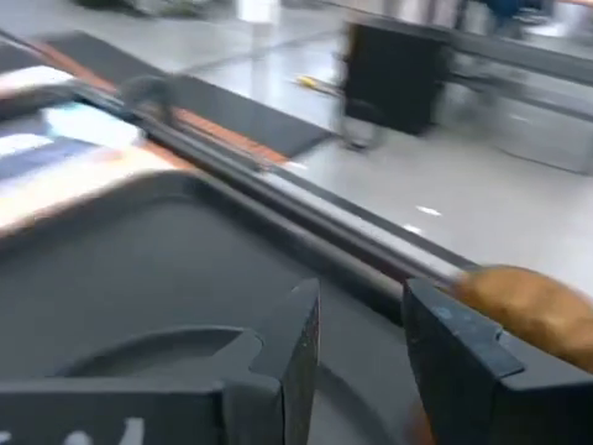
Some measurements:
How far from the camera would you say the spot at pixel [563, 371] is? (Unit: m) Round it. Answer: The range from the camera to the spot at pixel [563, 371] is 0.06 m.
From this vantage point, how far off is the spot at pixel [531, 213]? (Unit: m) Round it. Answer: The camera sees the spot at pixel [531, 213] at a depth of 1.78 m.
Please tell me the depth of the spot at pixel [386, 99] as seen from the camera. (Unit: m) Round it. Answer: Looking through the camera, the spot at pixel [386, 99] is about 1.89 m away.
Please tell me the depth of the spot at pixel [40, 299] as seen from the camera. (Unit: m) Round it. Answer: The camera sees the spot at pixel [40, 299] at a depth of 0.34 m.
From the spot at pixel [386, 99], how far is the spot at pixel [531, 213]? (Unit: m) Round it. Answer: The distance from the spot at pixel [386, 99] to the spot at pixel [531, 213] is 0.87 m.
